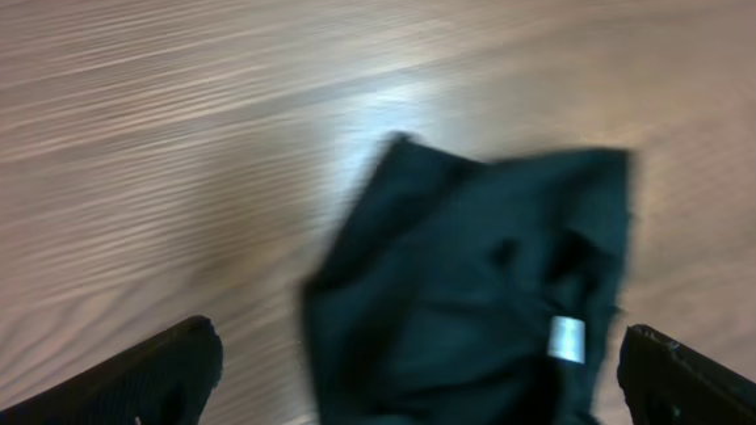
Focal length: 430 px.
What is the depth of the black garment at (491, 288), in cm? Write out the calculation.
Actual span ≈ 20.1 cm
Edge pixels: (311, 278), (615, 295)
Span in pixels = sqrt((615 - 311)^2 + (295 - 278)^2) = 304 px
Depth = focal length * actual span / span in pixels = 430 * 20.1 / 304 = 28.4 cm
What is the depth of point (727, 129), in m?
0.36
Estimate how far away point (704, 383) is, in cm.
6.8
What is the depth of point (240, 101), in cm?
27.6
